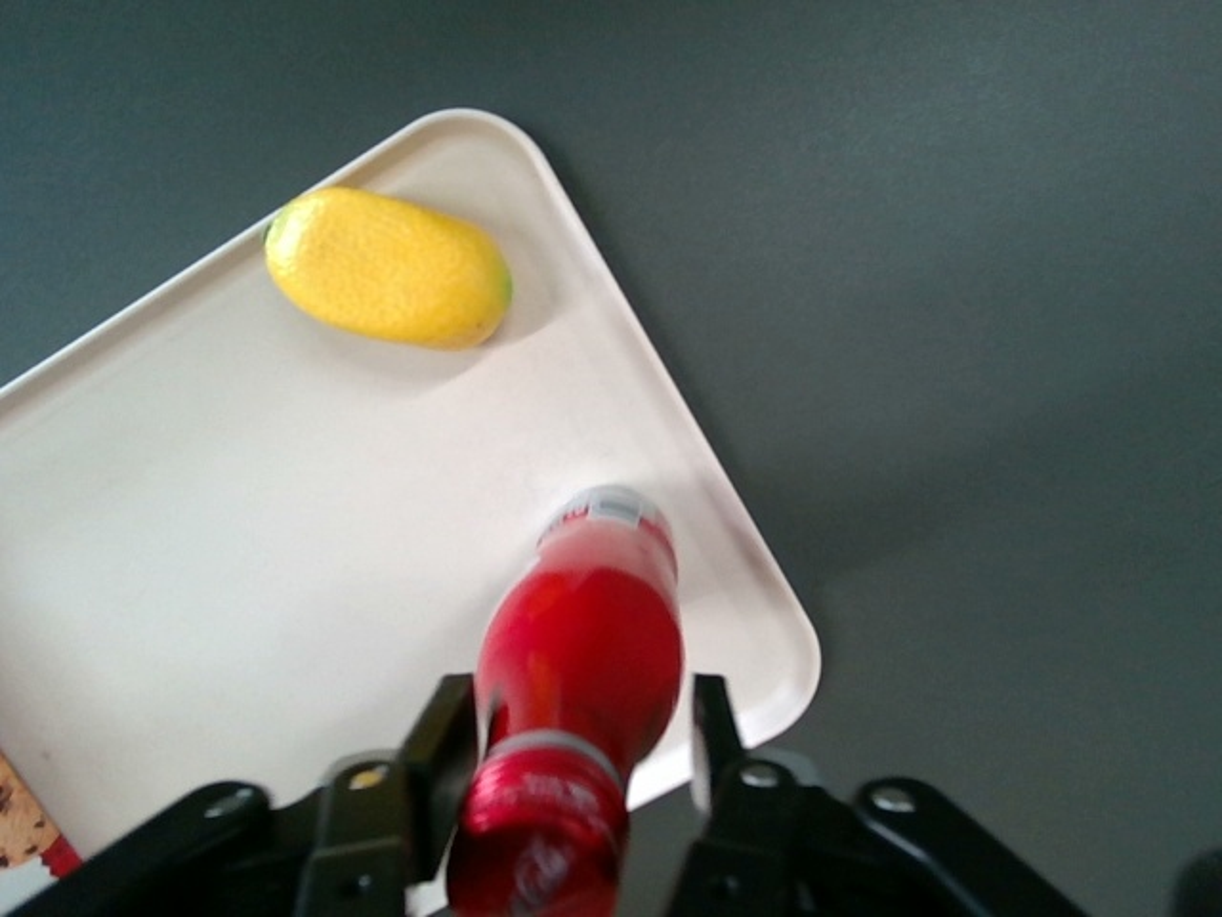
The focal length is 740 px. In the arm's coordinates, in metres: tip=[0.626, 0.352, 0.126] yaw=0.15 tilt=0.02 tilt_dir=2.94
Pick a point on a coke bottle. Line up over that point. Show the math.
Coke bottle: at (579, 660)
Spot straight below the gripper: (573, 712)
Gap right in the image ≈ 0.002 m
Gap up in the image ≈ 0.014 m
Image right, in the arm's axes = (cos(yaw), sin(yaw)) = (cos(0.15), sin(0.15)) = (0.989, 0.149)
Image up, in the arm's axes = (-sin(yaw), cos(yaw)) = (-0.149, 0.989)
Move = gap right × image right + gap up × image up = 0.002 × (0.989, 0.149) + 0.014 × (-0.149, 0.989) = (0.000, 0.014) m
Target = tip + move = (0.626, 0.352) + (0.000, 0.014) = (0.626, 0.366) m
Distance to move = √(0.000² + 0.014²) = 0.014 m
Lined up already (within 0.02 m)? 0.014 < 0.02, so yes
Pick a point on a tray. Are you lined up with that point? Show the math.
Tray: at (230, 554)
Spot straight below the gripper: (573, 712)
Gap right in the image ≈ -0.147 m
Gap up in the image ≈ 0.003 m
Image right, in the arm's axes = (cos(yaw), sin(yaw)) = (cos(0.15), sin(0.15)) = (0.989, 0.149)
Image up, in the arm's axes = (-sin(yaw), cos(yaw)) = (-0.149, 0.989)
Move = gap right × image right + gap up × image up = -0.147 × (0.989, 0.149) + 0.003 × (-0.149, 0.989) = (-0.146, -0.019) m
Target = tip + move = (0.626, 0.352) + (-0.146, -0.019) = (0.480, 0.333) m
Distance to move = √((-0.146)² + (-0.019)²) = 0.147 m
Lined up (within 0.02 m)? 0.147 ≥ 0.02, so no
